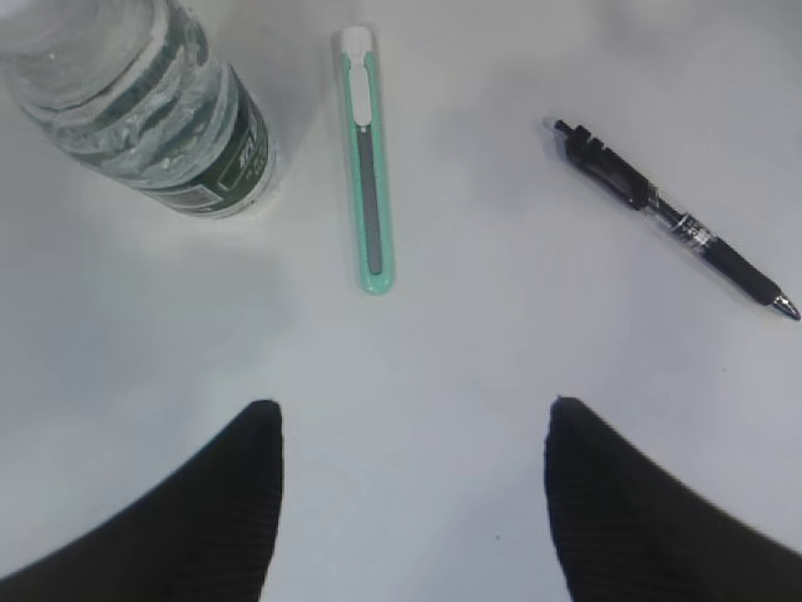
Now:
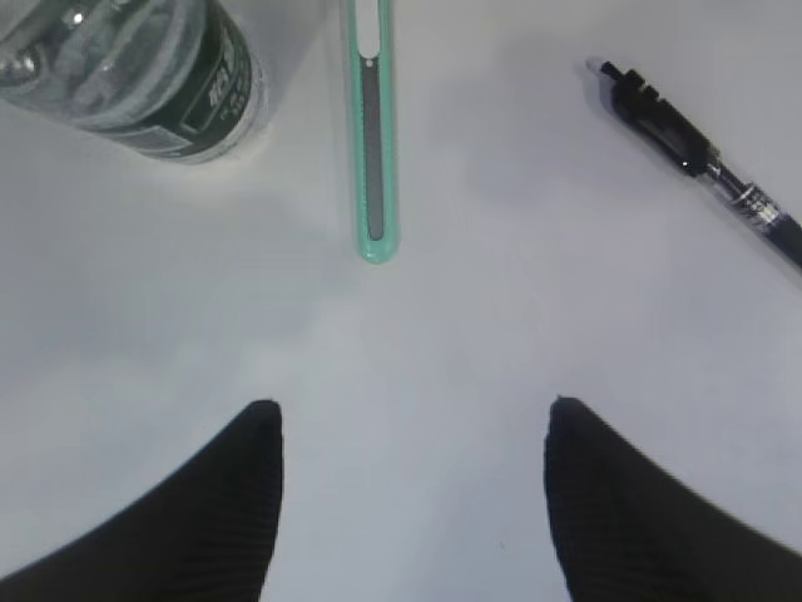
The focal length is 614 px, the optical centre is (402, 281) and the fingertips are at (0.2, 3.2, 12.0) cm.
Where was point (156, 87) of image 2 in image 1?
[204, 152]
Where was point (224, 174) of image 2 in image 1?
[245, 226]
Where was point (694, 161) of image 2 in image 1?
[638, 197]
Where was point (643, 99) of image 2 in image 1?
[591, 149]
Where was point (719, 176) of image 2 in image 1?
[659, 208]
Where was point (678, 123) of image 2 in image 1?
[621, 167]
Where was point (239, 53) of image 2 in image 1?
[260, 126]
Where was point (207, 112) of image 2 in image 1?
[236, 173]
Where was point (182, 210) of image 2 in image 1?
[207, 258]
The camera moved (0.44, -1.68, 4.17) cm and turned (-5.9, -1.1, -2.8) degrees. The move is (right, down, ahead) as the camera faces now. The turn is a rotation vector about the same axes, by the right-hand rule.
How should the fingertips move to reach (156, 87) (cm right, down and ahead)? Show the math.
In image 1: (204, 152)
Lens distortion: small
Corrected for the turn = (204, 152) rotated by (5.9, 1.1, 2.8) degrees = (220, 76)
Shift in x = 220 - 156 = 64 px
Pixels from centre = 220 - 402 = -182 px
Depth = (focal length · move right - pixels from centre · move ahead) / shift = (614 · 0.44 - (-182) · 4.17) / 64 = (270.16 - (-758.94)) / 64 = 1029.1 / 64 = 16.1 cm
Right of the camera = (x - centre x) · depth / focal length = (156 - 402) · 16.1 / 614 = -6.5 cm
Down from the camera = (y - centre y) · depth / focal length = (87 - 281) · 16.1 / 614 = -5.1 cm
From the fingertips = (right, down, depth) - fingertips = (-6.5, -5.1, 16.1) - (0.2, 3.2, 12.0) = (-6.7, -8.3, 4.1) cm
Between the fingers? no
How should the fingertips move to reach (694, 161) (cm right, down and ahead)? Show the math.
In image 1: (638, 197)
Lens distortion: small
Corrected for the turn = (638, 197) rotated by (5.9, 1.1, 2.8) degrees = (662, 143)
Shift in x = 662 - 694 = -32 px
Pixels from centre = 662 - 402 = 260 px
Depth = (focal length · move right - pixels from centre · move ahead) / shift = (614 · 0.44 - 260 · 4.17) / (-32) = (270.16 - 1084.2) / (-32) = -814.04 / (-32) = 25.4 cm
Right of the camera = (x - centre x) · depth / focal length = (694 - 402) · 25.4 / 614 = 12.1 cm
Down from the camera = (y - centre y) · depth / focal length = (161 - 281) · 25.4 / 614 = -5.0 cm
From the fingertips = (right, down, depth) - fingertips = (12.1, -5.0, 25.4) - (0.2, 3.2, 12.0) = (11.9, -8.2, 13.4) cm
Between the fingers? no
